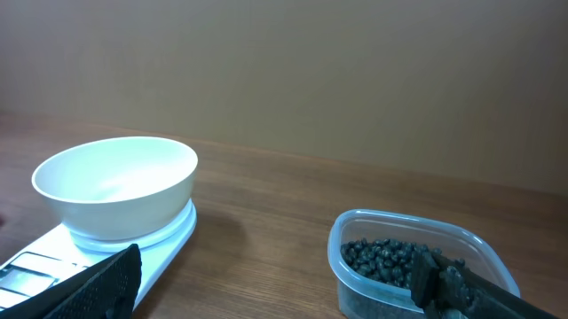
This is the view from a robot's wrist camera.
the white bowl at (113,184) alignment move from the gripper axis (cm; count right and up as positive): -23, -12
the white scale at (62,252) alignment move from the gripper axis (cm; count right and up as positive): -24, -15
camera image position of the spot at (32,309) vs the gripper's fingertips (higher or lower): lower
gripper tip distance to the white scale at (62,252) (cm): 32
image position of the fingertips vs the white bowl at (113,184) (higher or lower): lower
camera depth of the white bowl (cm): 39
